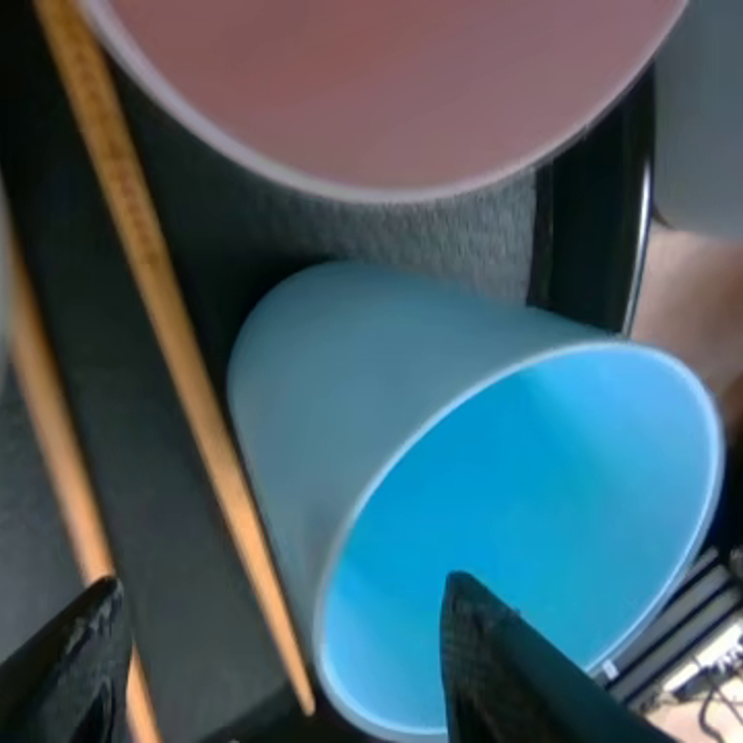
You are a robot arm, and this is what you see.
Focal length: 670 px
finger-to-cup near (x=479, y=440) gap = 74 mm
